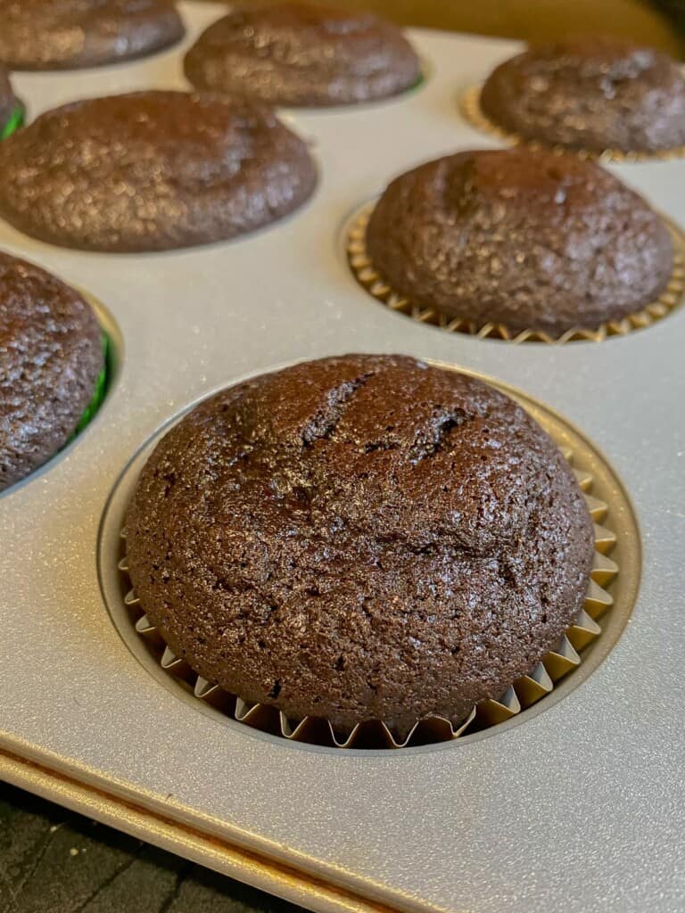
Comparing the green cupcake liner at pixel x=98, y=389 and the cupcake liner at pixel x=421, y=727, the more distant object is the green cupcake liner.
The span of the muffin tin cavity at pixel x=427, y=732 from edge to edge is 2.7 inches.
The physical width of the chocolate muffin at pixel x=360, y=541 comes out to 2.3 inches.
